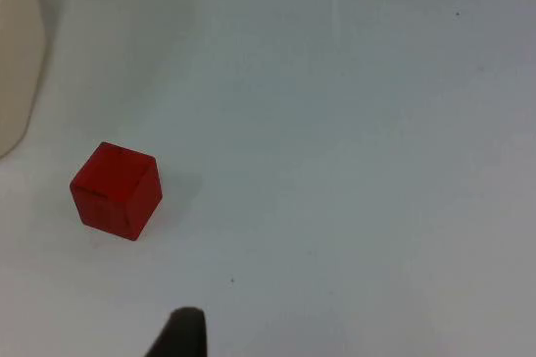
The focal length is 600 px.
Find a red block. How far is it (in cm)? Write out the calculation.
Pixel: (117, 189)
Edge pixels: (102, 231), (130, 149)
Span in pixels = sqrt((130 - 102)**2 + (231 - 149)**2) = 87 px
True span ~ 6.5 cm
Distance = focal length * true span / span in pixels = 600 * 6.5 / 87 = 44.8 cm
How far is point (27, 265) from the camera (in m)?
0.440
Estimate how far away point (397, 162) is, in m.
0.491
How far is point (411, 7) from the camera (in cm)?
63.5
